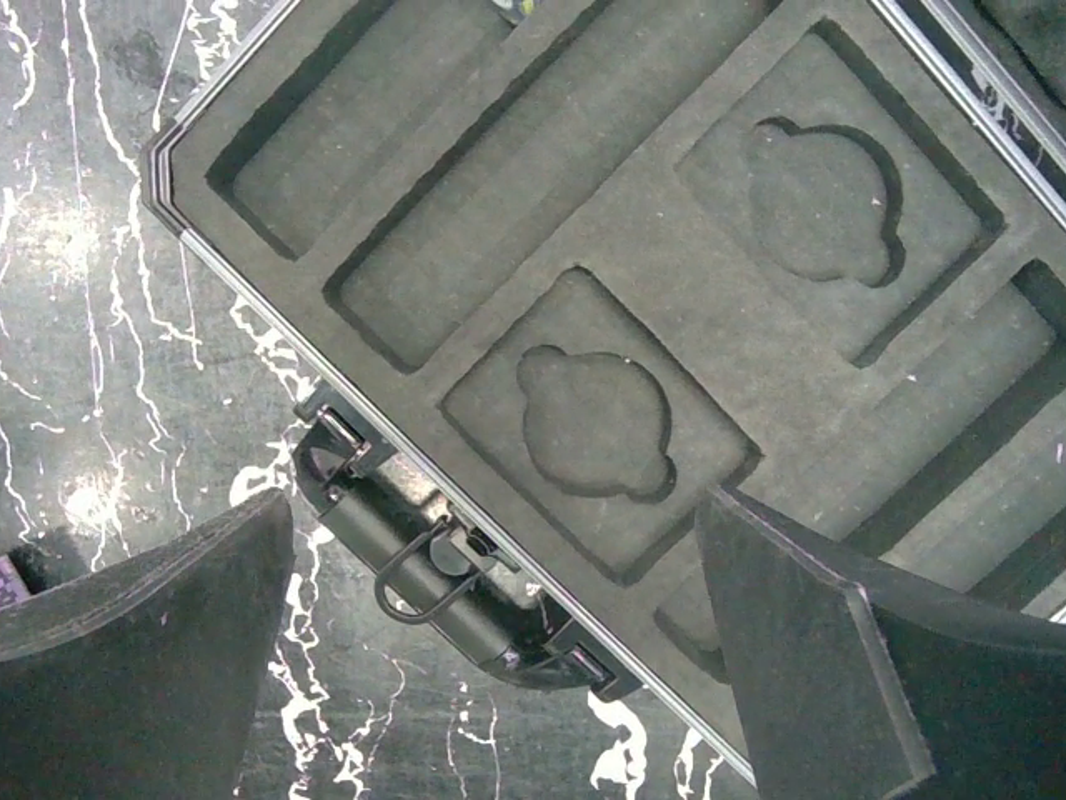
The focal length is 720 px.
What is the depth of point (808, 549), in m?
0.104
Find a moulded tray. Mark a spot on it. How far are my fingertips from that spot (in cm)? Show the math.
Where the fingertips would meet: pixel (496, 500), depth ~ 14.9 cm
Moulded tray: pixel (638, 234), depth ~ 22.8 cm
Ahead = object depth - fingertip depth = 22.8 - 14.9 = 7.9 cm
Right of the fingertips ~ 4.4 cm
Down from the fingertips ~ -7.4 cm
Distance = sqrt(ahead**2 + right**2 + down**2) = sqrt(7.9**2 + 4.4**2 + (-7.4)**2) = 11.7 cm
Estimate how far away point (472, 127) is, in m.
0.227
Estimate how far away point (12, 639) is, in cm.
7.4
